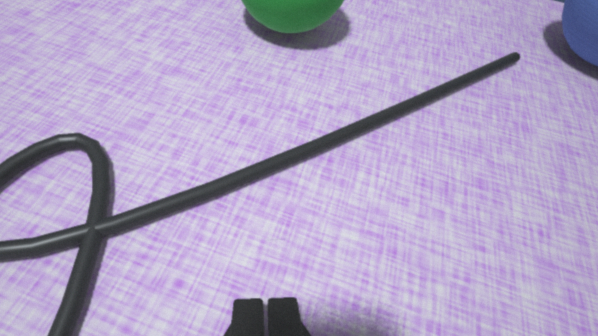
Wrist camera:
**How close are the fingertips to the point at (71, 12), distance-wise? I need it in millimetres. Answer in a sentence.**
The Euclidean distance from the gripper fingertips to the point at (71, 12) is 173 millimeters.

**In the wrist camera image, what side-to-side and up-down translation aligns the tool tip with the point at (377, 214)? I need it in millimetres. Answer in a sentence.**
You point straight at the point at (377, 214) after moving 40 millimeters right and 15 millimeters up.

